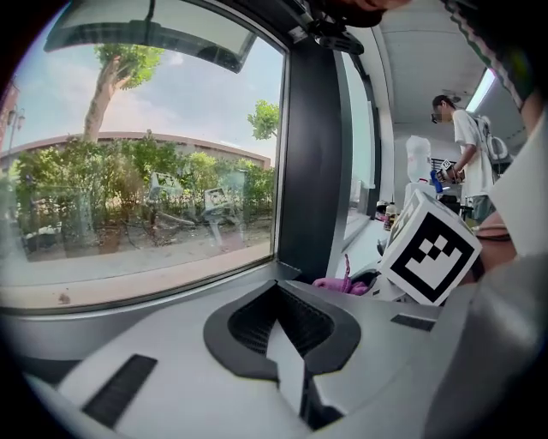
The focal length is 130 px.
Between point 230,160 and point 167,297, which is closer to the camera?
point 167,297

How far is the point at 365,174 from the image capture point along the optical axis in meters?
1.080

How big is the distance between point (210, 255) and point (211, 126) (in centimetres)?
20.8

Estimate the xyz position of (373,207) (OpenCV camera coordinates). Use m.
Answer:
(1.243, -0.130, 1.404)

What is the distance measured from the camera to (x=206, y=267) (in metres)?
0.195

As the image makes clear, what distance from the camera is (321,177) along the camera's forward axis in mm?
200

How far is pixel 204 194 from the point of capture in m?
0.179

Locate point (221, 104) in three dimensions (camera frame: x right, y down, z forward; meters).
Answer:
(-0.089, -0.188, 0.163)

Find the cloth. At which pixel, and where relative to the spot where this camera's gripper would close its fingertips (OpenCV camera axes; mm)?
(342, 284), offset (87, 40, 49)

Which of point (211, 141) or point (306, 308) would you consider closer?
point (306, 308)

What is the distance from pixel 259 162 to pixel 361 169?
109.2 centimetres

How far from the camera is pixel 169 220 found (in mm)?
148

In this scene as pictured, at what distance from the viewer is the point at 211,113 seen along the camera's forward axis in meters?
0.158

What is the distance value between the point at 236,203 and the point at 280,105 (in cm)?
24.2

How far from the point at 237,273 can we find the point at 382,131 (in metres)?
3.137

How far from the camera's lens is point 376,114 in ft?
4.179

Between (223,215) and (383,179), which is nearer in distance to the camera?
(223,215)

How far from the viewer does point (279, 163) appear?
0.254m
